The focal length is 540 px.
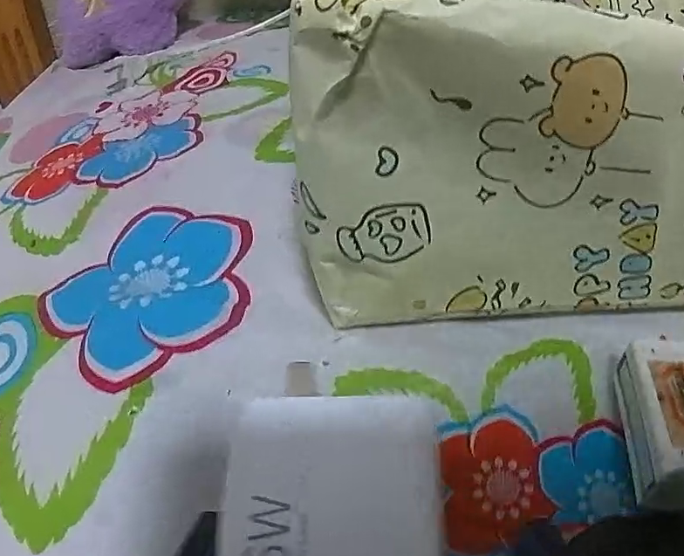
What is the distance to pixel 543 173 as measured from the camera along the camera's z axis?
0.123 metres

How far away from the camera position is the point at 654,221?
13.2 cm

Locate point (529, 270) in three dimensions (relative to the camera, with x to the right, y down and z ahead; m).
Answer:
(0.053, -0.003, 0.146)

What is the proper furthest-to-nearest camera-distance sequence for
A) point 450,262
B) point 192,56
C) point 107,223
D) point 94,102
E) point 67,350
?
point 192,56, point 94,102, point 107,223, point 67,350, point 450,262

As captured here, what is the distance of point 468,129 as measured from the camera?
0.378 feet

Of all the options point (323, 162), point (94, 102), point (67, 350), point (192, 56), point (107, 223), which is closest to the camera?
point (323, 162)

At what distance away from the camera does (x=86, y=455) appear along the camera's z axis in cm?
13.9

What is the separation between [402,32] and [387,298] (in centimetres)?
7.8

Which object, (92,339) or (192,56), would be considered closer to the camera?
(92,339)

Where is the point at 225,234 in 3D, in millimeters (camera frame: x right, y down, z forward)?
(-46, -18, 210)

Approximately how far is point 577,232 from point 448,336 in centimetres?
5.1

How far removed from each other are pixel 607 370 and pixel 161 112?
11.50 inches

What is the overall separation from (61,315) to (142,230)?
0.052m

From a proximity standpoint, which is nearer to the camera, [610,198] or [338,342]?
[610,198]

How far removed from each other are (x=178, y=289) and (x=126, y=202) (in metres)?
0.077

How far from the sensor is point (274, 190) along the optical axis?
23.1cm

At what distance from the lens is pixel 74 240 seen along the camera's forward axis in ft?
0.726

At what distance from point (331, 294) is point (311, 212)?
30 millimetres

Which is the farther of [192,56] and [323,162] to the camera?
[192,56]

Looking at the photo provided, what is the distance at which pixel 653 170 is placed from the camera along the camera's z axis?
4.72 inches

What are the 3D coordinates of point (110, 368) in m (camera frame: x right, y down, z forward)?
(-0.076, 0.027, 0.163)

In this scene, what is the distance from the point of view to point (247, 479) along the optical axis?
3.91 inches

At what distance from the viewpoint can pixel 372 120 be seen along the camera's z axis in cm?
11.4
